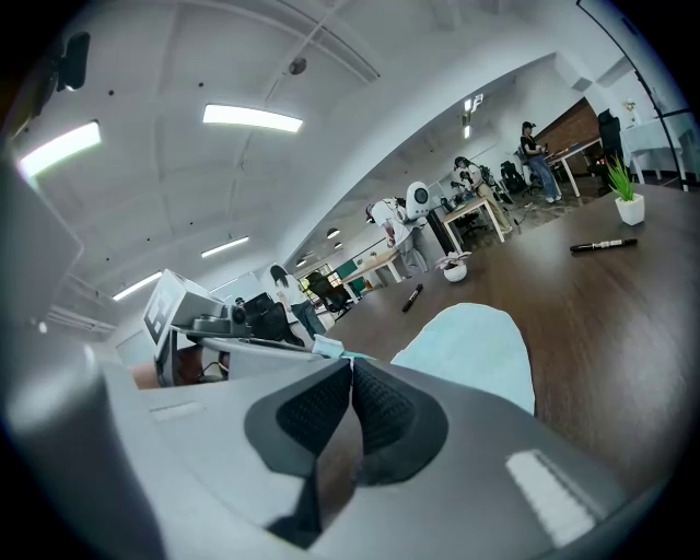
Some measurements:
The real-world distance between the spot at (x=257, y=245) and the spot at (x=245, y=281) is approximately 1.2 m.
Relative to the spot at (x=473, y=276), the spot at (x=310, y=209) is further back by 3.2 m.
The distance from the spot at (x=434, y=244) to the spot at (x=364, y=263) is 1.1 m.
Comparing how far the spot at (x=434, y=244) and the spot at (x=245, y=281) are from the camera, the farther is the spot at (x=245, y=281).
